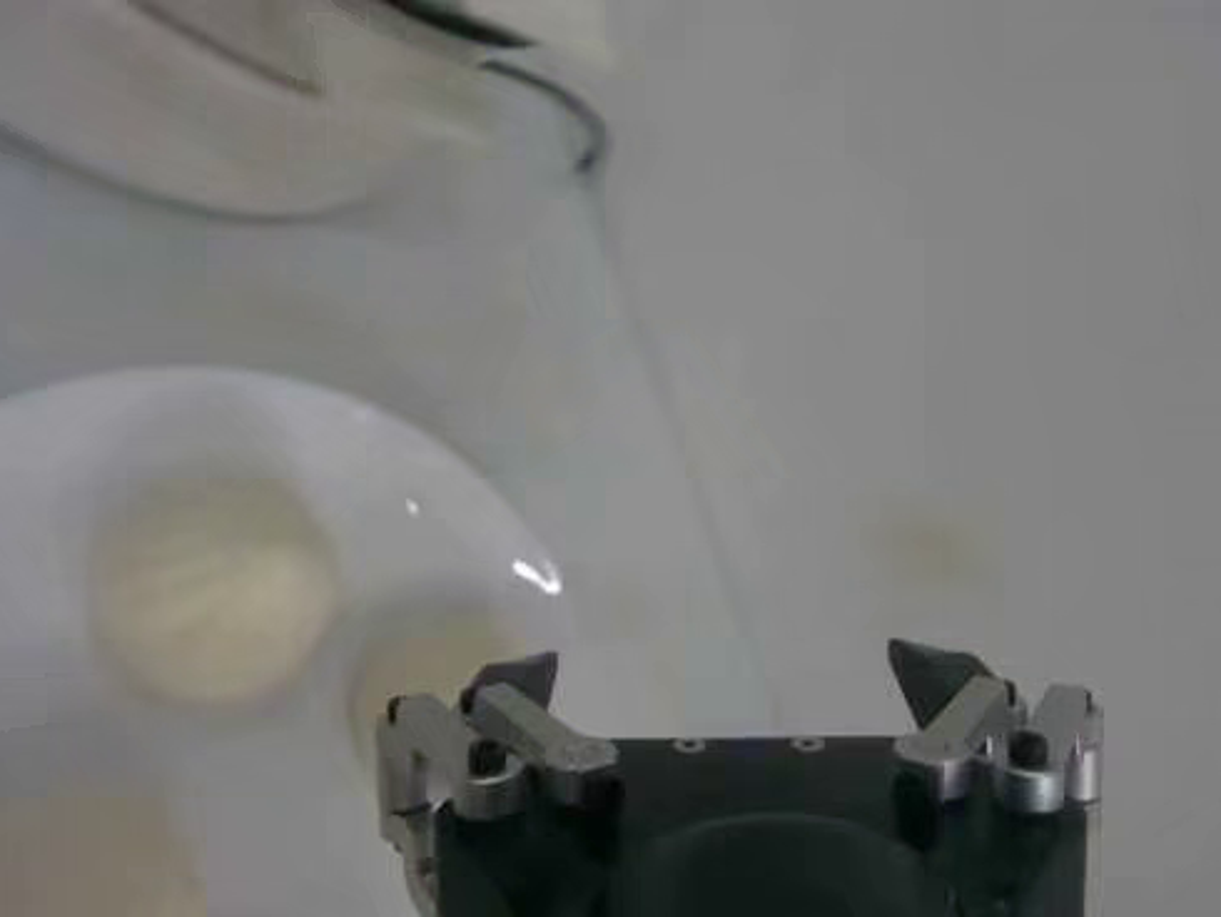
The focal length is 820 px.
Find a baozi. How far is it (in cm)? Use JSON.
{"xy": [215, 584], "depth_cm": 30.1}
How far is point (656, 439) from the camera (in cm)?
58.0
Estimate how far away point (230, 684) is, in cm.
29.3
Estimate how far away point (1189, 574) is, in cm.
44.3
